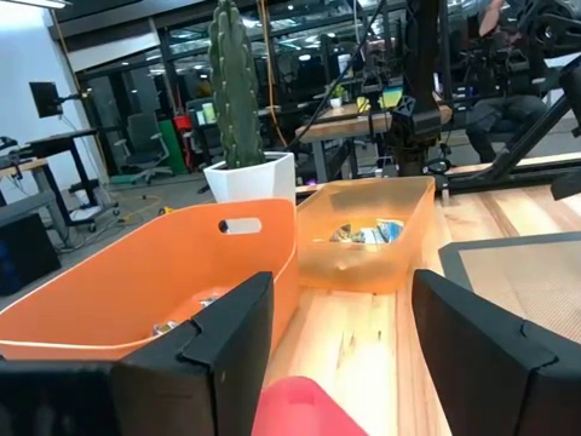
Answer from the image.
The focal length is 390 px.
[INFO] foreground pick, the spot at pixel [568, 355] vs the spot at pixel [109, 339]: The spot at pixel [568, 355]
[INFO] depth at the spot at pixel [26, 19]: 4.32 m
[INFO] the spot at pixel [42, 177] depth estimate: 3.54 m
[INFO] lens-to-spot at pixel [184, 137] distance: 4.76 m
[INFO] the spot at pixel [91, 75]/the spot at pixel [375, 229] closer to camera: The spot at pixel [375, 229]
[INFO] spatial distance the spot at pixel [91, 75] to the spot at pixel [42, 177]: 1.85 m
[INFO] straight-line distance the spot at pixel [568, 355] to the spot at pixel [375, 229]: 0.50 m
[INFO] the spot at pixel [26, 19] distance from the spot at pixel [184, 137]: 1.99 m
